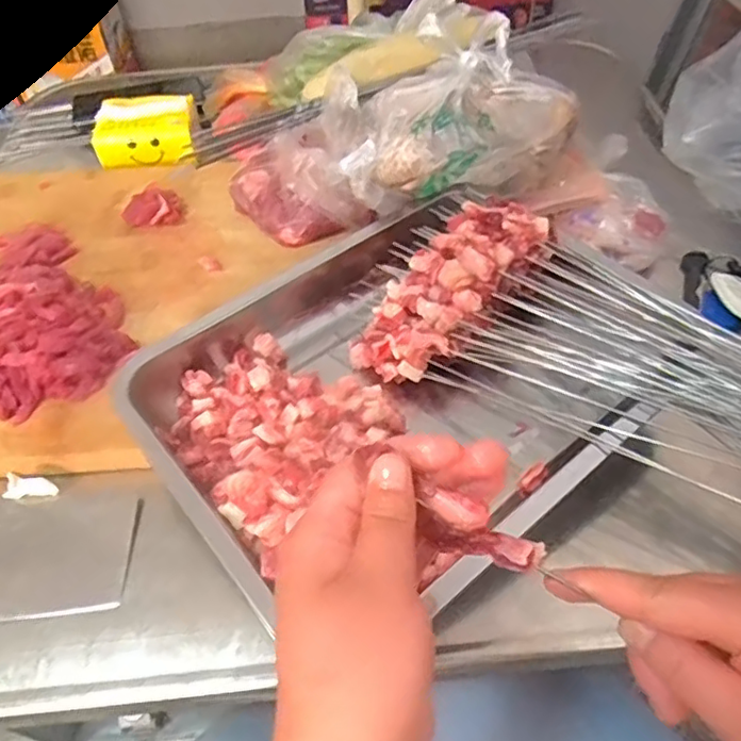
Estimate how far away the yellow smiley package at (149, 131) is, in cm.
66.2
